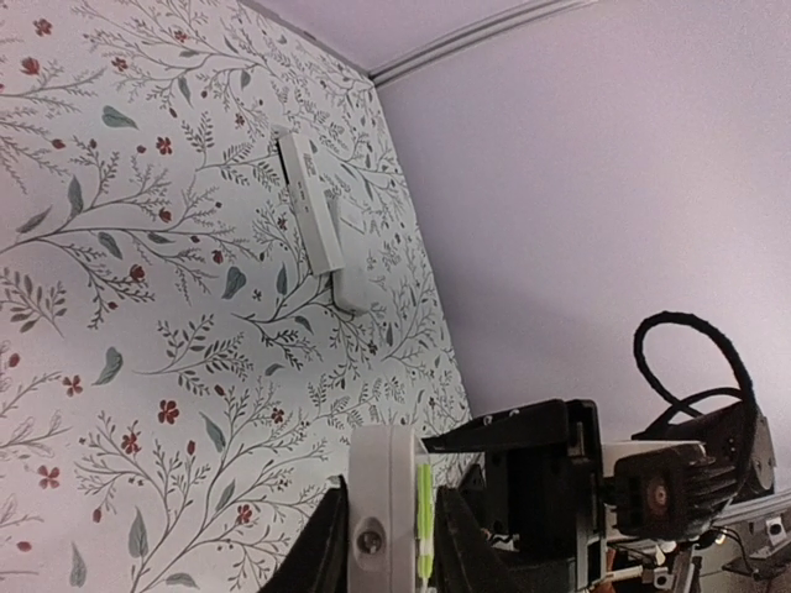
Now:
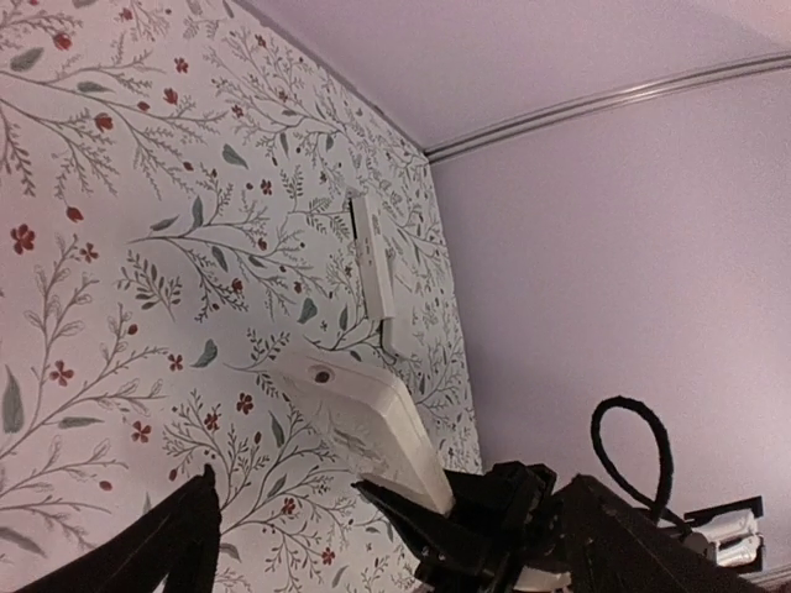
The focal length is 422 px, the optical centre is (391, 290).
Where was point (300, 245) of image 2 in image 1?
[216, 205]
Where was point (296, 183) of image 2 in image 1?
[203, 133]
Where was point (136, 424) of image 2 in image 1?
[41, 469]
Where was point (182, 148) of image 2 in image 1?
[48, 124]
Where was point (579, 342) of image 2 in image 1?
[560, 266]
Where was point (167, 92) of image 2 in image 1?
[25, 62]
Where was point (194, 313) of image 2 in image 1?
[86, 320]
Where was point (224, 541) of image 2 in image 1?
[174, 572]
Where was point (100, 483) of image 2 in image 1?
[18, 545]
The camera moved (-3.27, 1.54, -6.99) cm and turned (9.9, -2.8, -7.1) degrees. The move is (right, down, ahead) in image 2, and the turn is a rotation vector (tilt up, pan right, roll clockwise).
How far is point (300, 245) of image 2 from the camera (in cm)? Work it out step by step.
Match in image 1: (216, 205)
Lens distortion: too large to triangulate
Depth ~ 41.0 cm
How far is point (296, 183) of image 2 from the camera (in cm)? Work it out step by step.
Match in image 1: (203, 133)
Lens distortion: too large to triangulate
Depth ~ 42.4 cm
